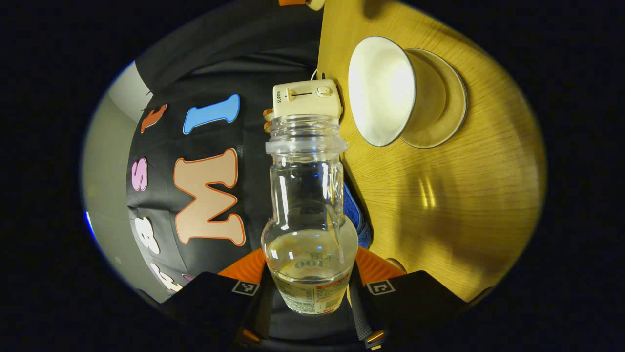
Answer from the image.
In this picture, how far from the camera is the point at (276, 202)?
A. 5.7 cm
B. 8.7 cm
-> B
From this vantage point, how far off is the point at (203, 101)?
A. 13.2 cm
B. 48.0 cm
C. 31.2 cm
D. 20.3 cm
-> B
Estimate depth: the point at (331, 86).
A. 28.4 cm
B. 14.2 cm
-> A
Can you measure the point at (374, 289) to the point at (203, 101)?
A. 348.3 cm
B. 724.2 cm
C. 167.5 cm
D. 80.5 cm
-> D
